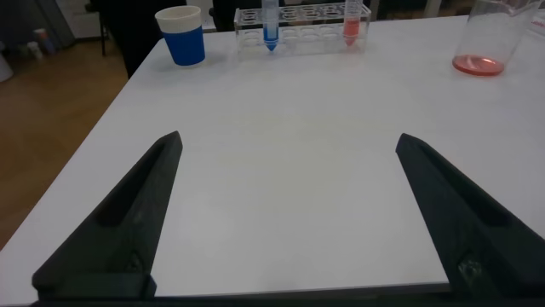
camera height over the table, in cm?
roughly 22.0 centimeters

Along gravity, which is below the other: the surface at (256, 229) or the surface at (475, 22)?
the surface at (256, 229)

